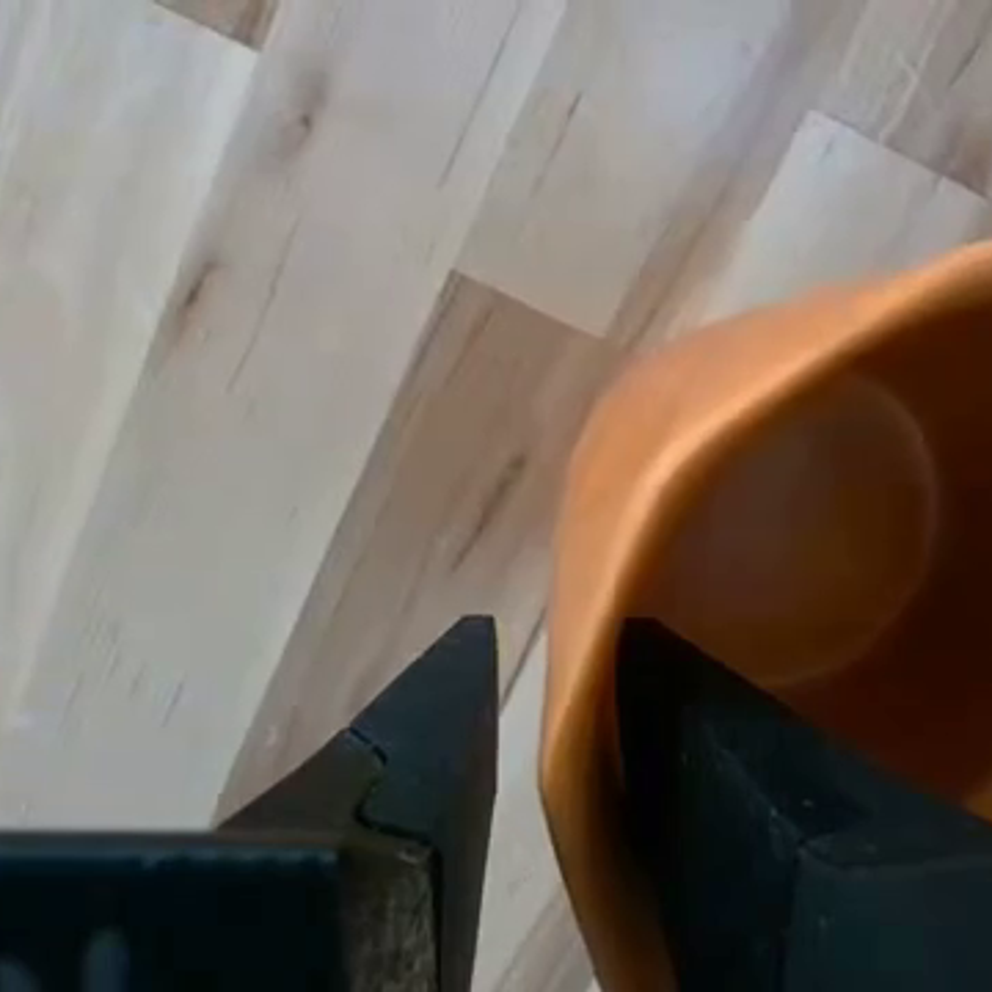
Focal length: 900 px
> Compute the displacement from the fingertips to the orange mug at pixel (968, 486) in the end-effector frame. (in centimetres)
right 7.0, up 0.7, forward 4.4
